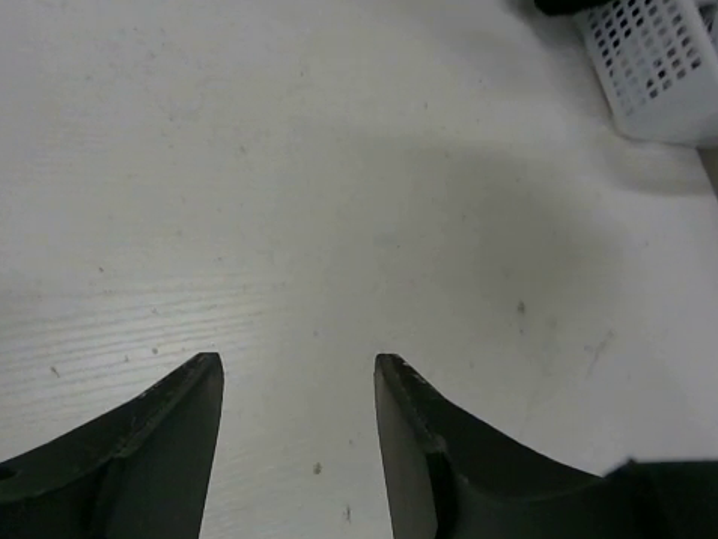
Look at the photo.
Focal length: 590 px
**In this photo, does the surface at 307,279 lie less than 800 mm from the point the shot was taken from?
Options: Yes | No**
Yes

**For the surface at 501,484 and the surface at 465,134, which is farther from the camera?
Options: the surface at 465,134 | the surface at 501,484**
the surface at 465,134

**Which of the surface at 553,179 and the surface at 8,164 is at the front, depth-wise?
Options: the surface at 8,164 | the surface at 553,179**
the surface at 8,164

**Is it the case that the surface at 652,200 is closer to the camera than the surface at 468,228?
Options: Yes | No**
No

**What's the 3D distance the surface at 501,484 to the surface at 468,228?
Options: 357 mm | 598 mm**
357 mm

